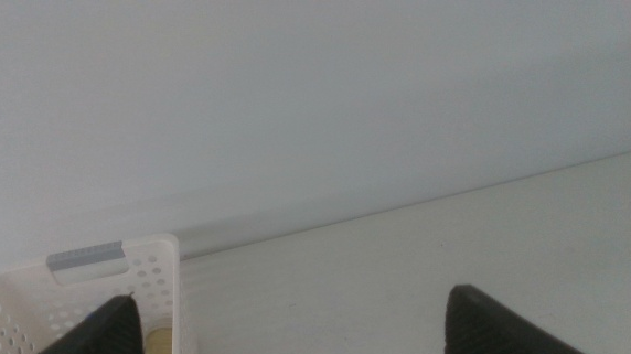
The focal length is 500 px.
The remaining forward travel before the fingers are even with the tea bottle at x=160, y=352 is 0.324 m.
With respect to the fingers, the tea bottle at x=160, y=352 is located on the left.
